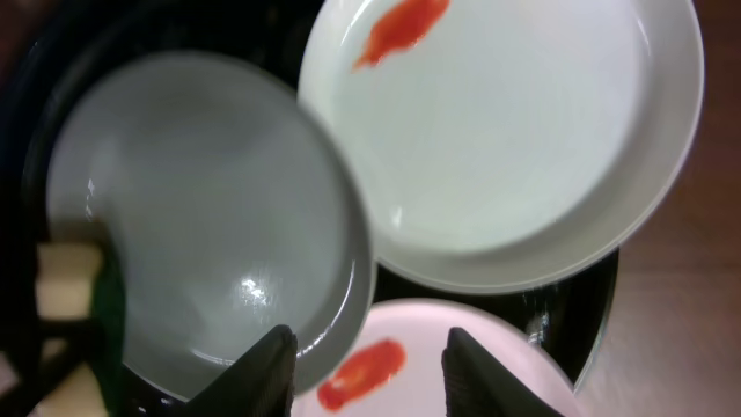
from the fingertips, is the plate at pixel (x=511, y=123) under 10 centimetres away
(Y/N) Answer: N
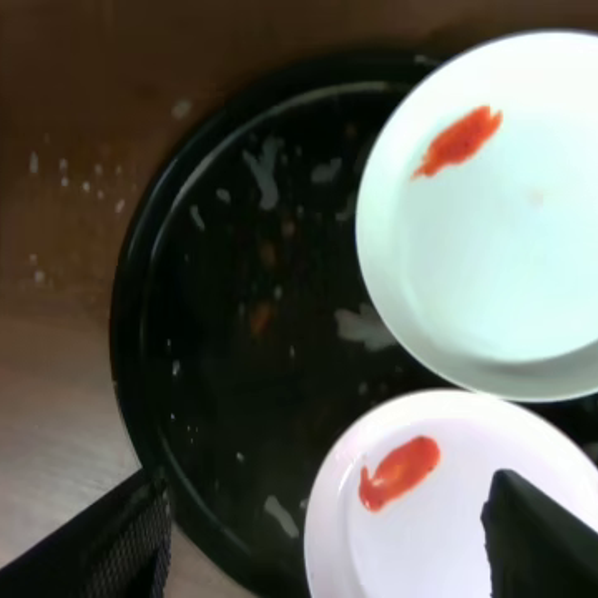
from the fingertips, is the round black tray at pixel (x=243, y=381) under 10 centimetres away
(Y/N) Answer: N
